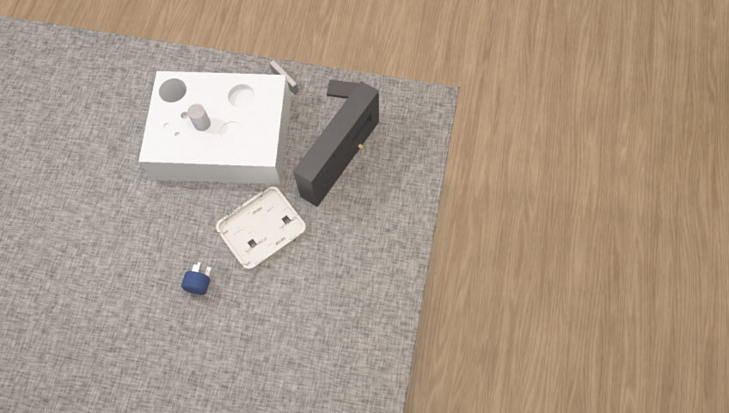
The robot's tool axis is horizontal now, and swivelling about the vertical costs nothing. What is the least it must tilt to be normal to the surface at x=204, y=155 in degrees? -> 90°.
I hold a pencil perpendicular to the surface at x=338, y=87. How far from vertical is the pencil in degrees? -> 0°.
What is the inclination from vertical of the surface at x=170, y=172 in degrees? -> 0°.
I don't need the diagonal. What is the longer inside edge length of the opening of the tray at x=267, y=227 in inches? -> 4.4 in.
